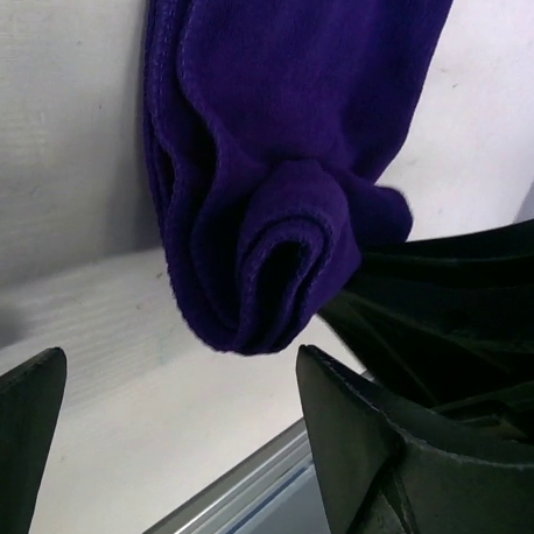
how far the deep purple towel near (283, 93) from gripper fingers
(in millimetres) Just the number.

105

